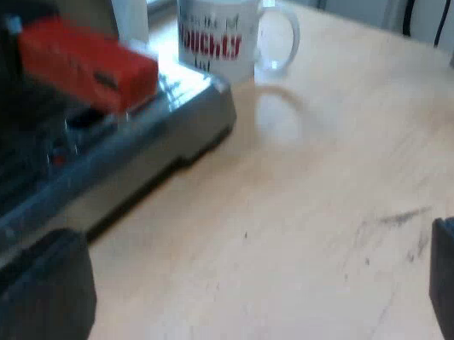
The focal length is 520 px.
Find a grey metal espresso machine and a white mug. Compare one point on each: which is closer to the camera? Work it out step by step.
Grey metal espresso machine: at (54, 164), depth ≈ 33.1 cm
White mug: at (222, 7), depth ≈ 47.1 cm
Compare the depths: 33.1 < 47.1
Answer: grey metal espresso machine
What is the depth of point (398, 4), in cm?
150.2
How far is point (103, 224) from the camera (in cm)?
36.5
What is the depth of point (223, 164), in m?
0.430
